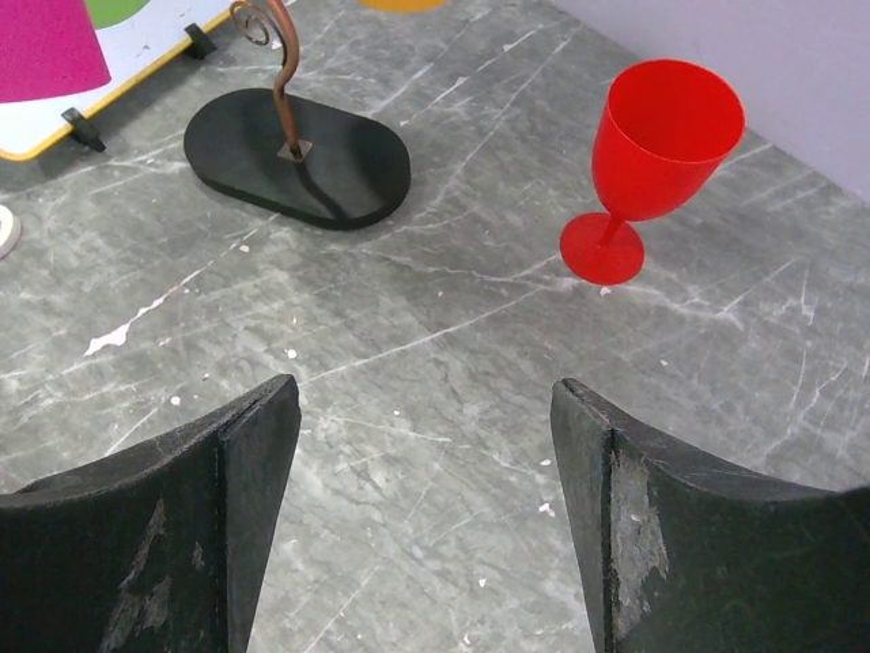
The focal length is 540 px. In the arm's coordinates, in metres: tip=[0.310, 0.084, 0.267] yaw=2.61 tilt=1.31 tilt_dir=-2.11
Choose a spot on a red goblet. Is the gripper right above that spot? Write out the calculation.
Red goblet: pixel (672, 119)
Spot straight below the gripper: (436, 496)
Offset right in the image ≈ 0.159 m
Offset up in the image ≈ 0.232 m
Image right, in the arm's axes = (cos(yaw), sin(yaw)) = (cos(2.61), sin(2.61)) = (-0.862, 0.507)
Image up, in the arm's axes = (-sin(yaw), cos(yaw)) = (-0.507, -0.862)
Move = offset right × image right + offset up × image up = 0.159 × (-0.862, 0.507) + 0.232 × (-0.507, -0.862) = (-0.255, -0.119) m
Goal = tip + move = (0.310, 0.084) + (-0.255, -0.119) = (0.055, -0.035) m
Distance to move = √((-0.255)² + (-0.119)²) = 0.281 m
Lined up (within 0.02 m)? 0.281 ≥ 0.02, so no
